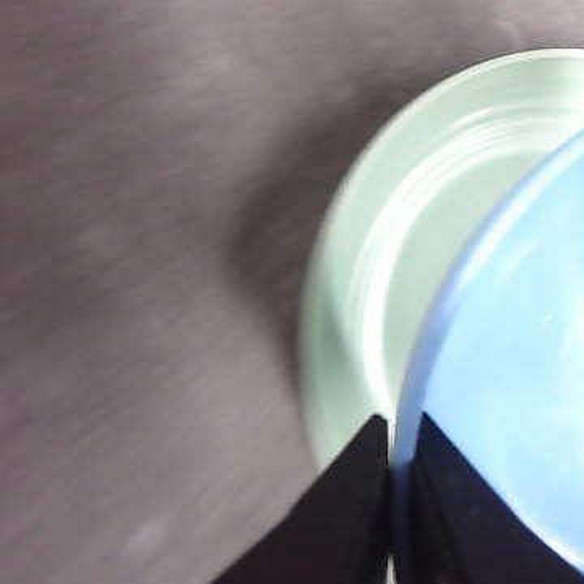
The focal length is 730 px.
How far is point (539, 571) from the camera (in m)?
0.076
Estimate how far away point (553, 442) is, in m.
0.164
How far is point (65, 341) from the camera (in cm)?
22.1
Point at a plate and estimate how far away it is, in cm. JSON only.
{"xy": [390, 249], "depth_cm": 24.6}
